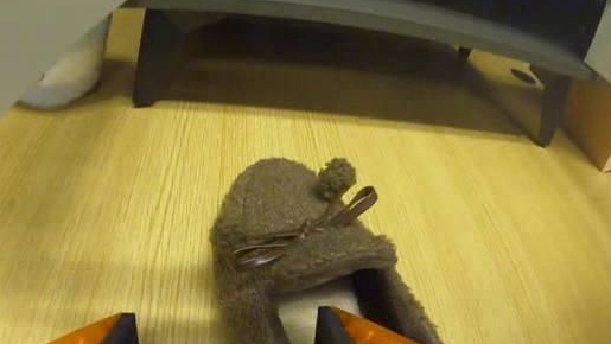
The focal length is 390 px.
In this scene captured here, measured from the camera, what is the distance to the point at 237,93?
377 millimetres

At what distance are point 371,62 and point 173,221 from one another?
0.362 m

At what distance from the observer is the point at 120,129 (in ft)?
0.995

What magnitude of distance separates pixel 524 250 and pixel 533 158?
0.525 ft

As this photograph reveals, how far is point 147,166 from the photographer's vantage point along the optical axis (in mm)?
278

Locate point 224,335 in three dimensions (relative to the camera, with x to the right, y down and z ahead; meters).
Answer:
(-0.041, 0.106, 0.195)

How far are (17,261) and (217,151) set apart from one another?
7.29 inches

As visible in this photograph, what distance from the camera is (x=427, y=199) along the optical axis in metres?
0.307

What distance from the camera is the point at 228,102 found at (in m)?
0.361

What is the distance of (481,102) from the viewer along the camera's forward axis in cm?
46.2

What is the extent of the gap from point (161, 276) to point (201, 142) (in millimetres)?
142

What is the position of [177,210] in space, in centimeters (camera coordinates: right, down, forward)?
(-8.9, 3.2, 25.3)

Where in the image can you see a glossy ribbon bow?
(305, 231)

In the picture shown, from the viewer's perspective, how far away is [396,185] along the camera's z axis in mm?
314

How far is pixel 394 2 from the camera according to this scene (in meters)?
0.317

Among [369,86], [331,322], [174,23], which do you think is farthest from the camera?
[369,86]

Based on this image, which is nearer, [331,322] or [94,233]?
[331,322]

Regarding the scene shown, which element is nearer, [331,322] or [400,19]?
[331,322]
